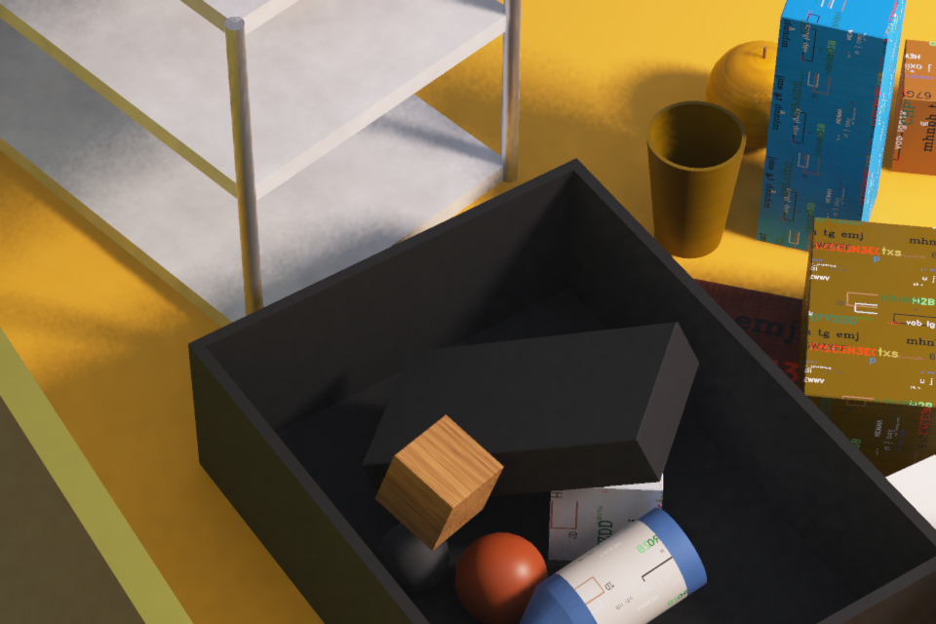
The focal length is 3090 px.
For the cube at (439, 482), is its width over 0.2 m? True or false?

false

